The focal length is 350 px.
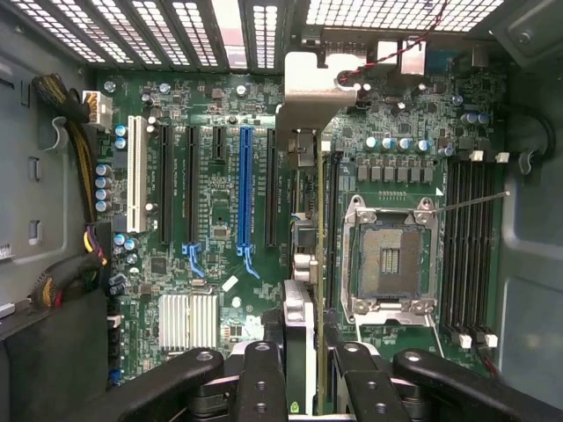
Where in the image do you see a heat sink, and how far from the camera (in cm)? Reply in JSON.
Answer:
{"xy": [184, 318], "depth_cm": 26.6}

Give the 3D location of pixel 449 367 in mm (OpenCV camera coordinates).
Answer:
(47, 43, 96)

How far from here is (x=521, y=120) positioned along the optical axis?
0.261 meters

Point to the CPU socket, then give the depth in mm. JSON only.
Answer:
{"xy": [387, 255], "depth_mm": 275}

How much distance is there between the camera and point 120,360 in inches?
10.69

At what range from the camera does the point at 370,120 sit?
0.271 meters

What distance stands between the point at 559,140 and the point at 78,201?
0.339 m

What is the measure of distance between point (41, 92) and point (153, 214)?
0.108 meters

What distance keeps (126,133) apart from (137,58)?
0.177 feet

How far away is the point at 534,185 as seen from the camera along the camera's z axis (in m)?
0.251

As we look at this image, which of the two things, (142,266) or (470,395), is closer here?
(470,395)

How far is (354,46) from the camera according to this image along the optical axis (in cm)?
25.2

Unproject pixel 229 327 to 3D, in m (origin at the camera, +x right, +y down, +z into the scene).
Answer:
(-0.041, 0.089, 0.274)

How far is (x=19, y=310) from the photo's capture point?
19.3 cm

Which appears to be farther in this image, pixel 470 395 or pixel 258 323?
pixel 258 323

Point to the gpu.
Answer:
(309, 290)

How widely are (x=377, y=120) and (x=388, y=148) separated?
2.4cm

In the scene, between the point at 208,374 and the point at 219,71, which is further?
the point at 219,71

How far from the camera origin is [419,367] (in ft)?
0.315

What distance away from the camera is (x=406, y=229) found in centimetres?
27.4
